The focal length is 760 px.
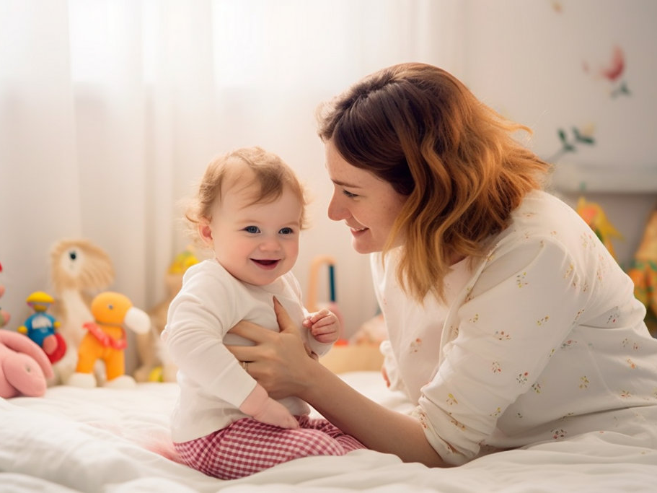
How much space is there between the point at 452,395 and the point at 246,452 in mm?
358

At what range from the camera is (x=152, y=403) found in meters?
1.83

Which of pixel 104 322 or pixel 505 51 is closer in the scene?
pixel 104 322

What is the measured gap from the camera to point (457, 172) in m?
1.32

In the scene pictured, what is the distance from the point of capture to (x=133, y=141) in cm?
235

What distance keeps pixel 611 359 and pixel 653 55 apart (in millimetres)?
2032

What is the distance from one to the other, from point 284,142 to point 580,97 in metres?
1.21

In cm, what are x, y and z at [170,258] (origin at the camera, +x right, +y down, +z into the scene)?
(-50, 4, 243)

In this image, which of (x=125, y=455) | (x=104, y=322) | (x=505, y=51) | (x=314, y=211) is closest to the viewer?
(x=125, y=455)

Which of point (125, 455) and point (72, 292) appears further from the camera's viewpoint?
point (72, 292)

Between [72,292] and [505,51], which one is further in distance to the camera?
[505,51]

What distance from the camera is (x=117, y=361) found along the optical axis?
215 cm

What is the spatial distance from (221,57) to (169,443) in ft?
4.80

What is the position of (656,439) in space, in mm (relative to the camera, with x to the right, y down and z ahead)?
(553, 326, 1272)

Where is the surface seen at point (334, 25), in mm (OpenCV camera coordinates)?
(22, -758, 2607)

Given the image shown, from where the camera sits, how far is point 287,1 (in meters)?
2.53

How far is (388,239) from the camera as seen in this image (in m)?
1.37

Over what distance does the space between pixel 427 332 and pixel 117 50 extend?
4.43 feet

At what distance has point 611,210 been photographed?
2998 millimetres

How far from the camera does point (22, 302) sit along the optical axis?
7.39ft

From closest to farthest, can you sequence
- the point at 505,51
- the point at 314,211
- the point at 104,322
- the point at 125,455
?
the point at 125,455
the point at 314,211
the point at 104,322
the point at 505,51

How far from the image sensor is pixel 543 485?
1084 mm

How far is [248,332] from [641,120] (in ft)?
7.33
